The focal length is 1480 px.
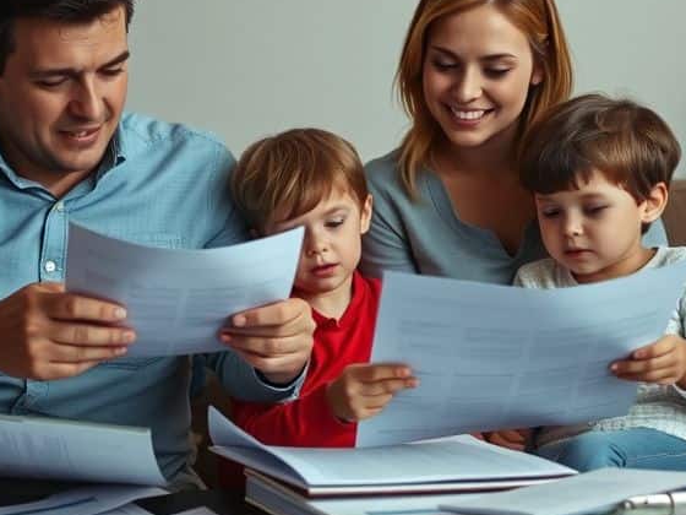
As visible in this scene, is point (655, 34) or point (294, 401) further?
point (655, 34)

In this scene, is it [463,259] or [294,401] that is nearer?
[294,401]

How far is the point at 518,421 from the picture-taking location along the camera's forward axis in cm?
152

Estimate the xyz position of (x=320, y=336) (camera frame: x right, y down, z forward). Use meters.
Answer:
(-0.03, 0.11, 1.98)

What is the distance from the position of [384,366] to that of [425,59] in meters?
0.85

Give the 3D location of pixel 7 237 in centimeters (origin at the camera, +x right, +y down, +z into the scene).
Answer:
(-43, -3, 190)

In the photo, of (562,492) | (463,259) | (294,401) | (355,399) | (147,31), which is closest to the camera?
(562,492)

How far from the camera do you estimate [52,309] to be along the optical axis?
55.8 inches

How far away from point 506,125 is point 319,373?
0.51 m

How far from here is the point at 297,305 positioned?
156cm

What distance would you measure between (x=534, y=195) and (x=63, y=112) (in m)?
0.68

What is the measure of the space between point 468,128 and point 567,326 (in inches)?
29.6

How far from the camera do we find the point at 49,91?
5.96 feet

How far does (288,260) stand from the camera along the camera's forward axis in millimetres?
1458

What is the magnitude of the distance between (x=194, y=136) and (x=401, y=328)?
0.71m

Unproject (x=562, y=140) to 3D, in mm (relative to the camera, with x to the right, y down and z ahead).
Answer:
(288, -155, 1980)

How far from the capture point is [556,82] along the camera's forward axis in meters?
2.24

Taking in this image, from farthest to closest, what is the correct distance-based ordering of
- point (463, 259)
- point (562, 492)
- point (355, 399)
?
point (463, 259) > point (355, 399) > point (562, 492)

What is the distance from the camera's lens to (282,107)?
430 centimetres

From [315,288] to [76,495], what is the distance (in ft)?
2.06

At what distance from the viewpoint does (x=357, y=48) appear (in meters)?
4.32

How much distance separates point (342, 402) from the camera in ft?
5.05

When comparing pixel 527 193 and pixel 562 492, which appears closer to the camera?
pixel 562 492
